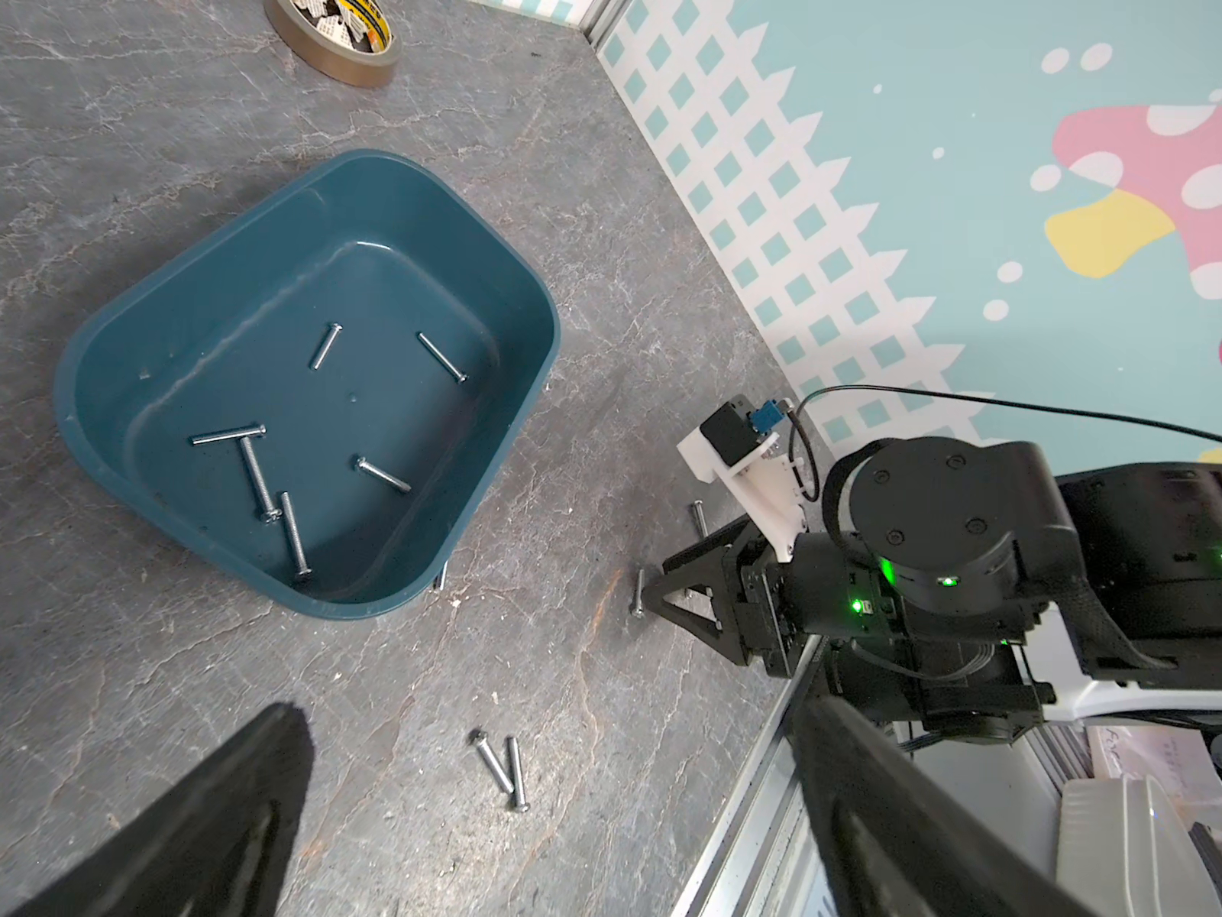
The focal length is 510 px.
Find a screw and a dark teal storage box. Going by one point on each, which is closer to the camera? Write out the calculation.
Screw: at (480, 737), depth ≈ 27.7 cm
Dark teal storage box: at (368, 250), depth ≈ 34.8 cm
Compare the depths: 27.7 < 34.8
Answer: screw
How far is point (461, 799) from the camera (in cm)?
26.4
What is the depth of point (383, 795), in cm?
24.5
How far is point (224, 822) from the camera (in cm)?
7.4
